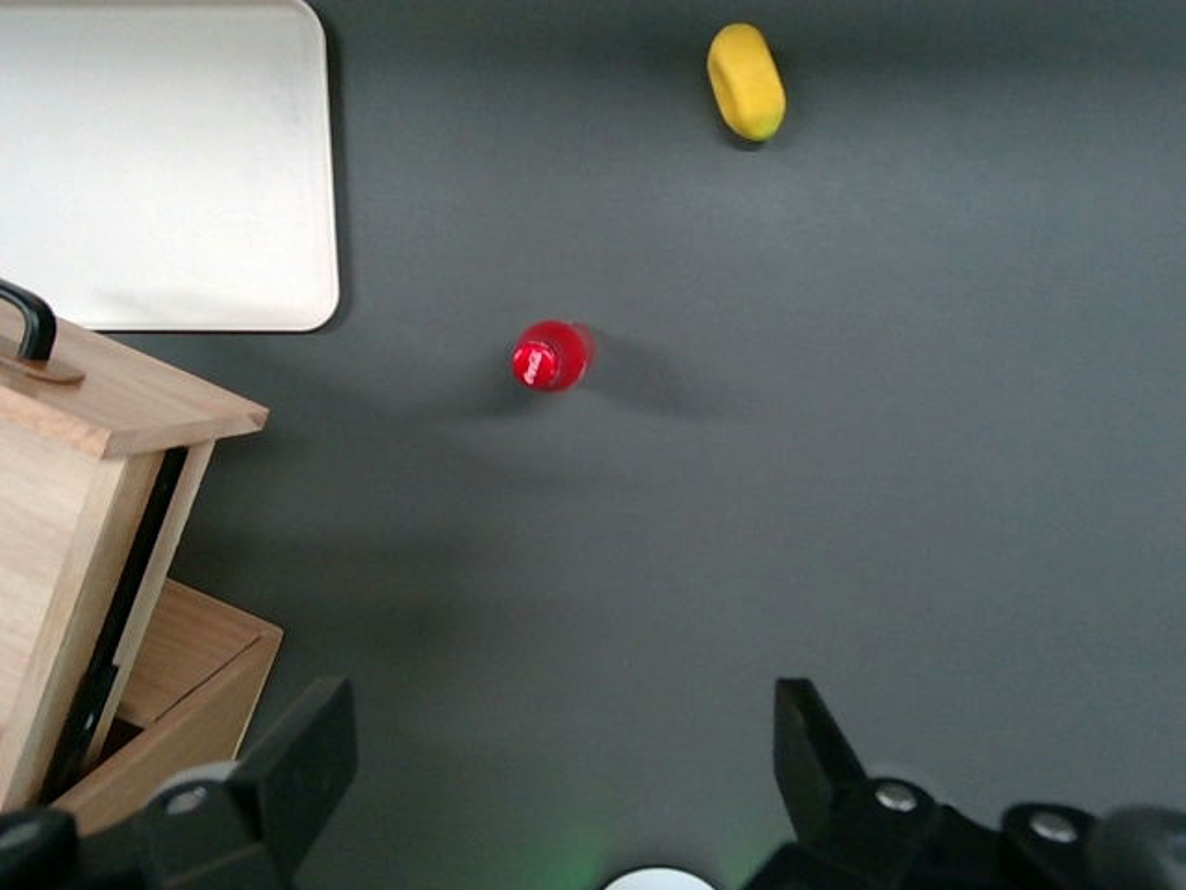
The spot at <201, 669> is 95 mm above the table.
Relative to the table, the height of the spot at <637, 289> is 0 mm.
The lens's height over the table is 625 mm.
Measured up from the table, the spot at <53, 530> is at 253 mm.
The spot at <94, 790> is 248 mm above the table.
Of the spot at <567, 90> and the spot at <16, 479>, the spot at <16, 479> is higher.
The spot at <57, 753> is 250 mm above the table.
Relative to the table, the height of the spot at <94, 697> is 236 mm.
